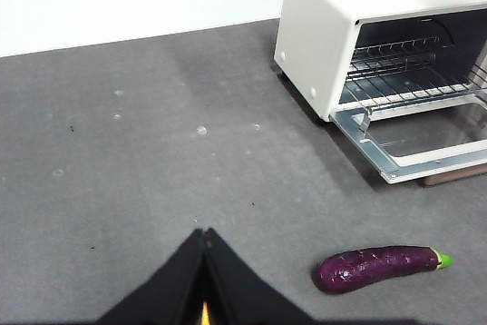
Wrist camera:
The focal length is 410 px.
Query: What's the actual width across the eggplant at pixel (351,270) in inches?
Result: 1.3 inches
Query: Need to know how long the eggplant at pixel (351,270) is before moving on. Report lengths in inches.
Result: 5.9 inches
